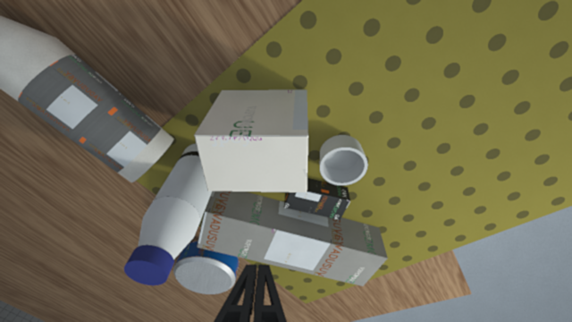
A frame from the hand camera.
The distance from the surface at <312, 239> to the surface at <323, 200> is 45 mm.
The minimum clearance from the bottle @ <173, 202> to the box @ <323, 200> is 78 mm.
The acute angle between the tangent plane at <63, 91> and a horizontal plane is 42°.
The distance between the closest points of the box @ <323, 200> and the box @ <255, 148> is 46 mm.
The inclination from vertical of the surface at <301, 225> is 0°.
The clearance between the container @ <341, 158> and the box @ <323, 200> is 18 mm.
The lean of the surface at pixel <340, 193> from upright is 1°.
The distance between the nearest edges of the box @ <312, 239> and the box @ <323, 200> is 13 mm.
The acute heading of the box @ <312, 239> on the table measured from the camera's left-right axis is 18°.
